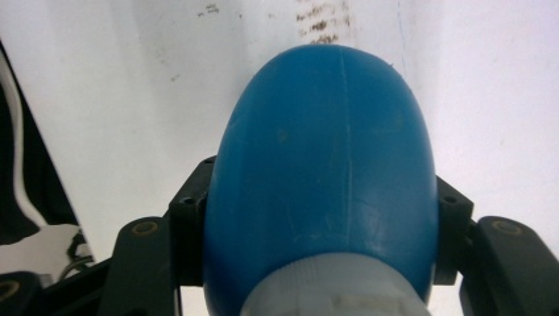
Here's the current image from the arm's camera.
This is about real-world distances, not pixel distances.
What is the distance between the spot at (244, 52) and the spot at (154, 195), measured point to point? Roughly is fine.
roughly 146 millimeters

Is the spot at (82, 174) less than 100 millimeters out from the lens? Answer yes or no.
no

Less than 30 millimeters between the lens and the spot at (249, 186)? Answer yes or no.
no

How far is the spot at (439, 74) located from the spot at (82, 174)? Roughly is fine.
roughly 309 millimeters

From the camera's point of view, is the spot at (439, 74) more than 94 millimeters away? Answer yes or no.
yes

